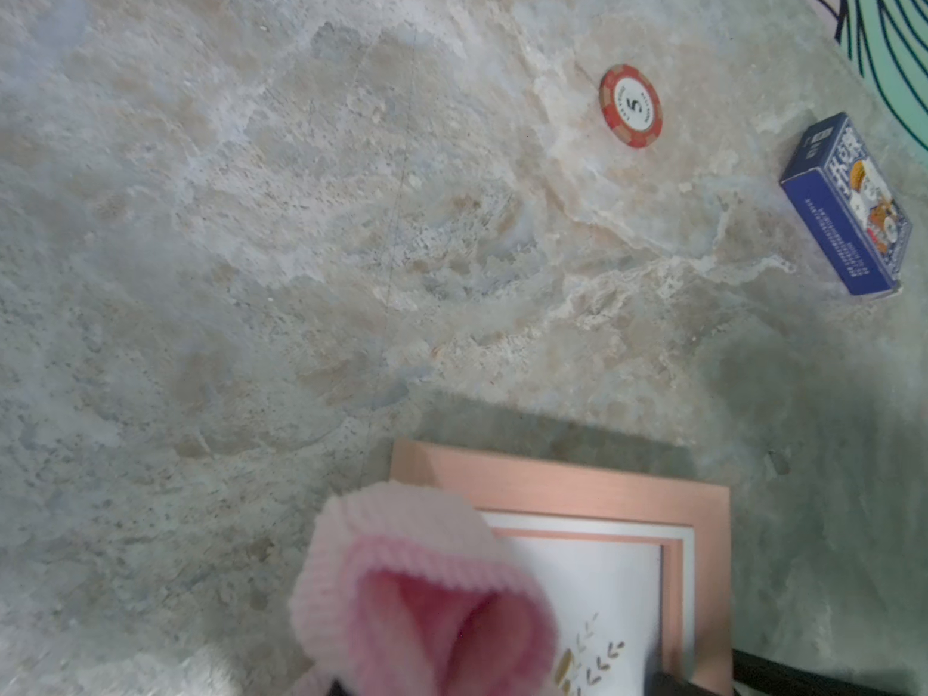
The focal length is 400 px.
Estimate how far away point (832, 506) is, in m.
0.222
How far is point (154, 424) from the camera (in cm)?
11.3
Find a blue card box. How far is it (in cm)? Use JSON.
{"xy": [843, 209], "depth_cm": 22.9}
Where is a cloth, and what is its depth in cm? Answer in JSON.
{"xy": [421, 600], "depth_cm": 7.6}
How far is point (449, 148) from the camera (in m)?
0.160
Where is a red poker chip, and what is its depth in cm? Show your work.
Pixel: (632, 107)
Endpoints: (617, 64), (644, 147)
Span in pixels = √((644 - 617)² + (147 - 64)²) = 87 px
Real span ≈ 4.1 cm
Depth = focal length · real span / span in pixels = 400 · 4.1 / 87 = 18.9 cm
